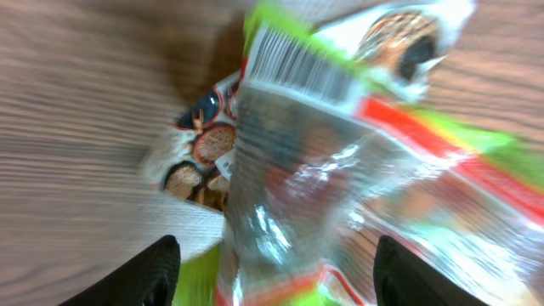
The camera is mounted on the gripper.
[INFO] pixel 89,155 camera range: 15.9cm
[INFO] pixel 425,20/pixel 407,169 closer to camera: pixel 425,20
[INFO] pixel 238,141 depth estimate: 16.0cm
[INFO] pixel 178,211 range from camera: 18.4cm
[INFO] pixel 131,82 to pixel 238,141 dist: 6.4cm
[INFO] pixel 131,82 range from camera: 14.4cm
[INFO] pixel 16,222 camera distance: 17.2cm
